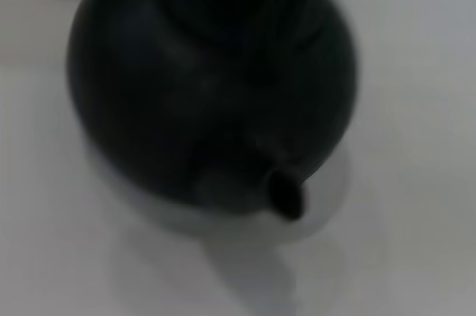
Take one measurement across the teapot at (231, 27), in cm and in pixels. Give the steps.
Physical span ≈ 12.6 cm
Endpoints: (72, 27), (348, 27)
Span in the image = 348 − 72 = 276 px
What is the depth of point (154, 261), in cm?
29.9
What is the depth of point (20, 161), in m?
0.32
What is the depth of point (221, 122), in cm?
26.2
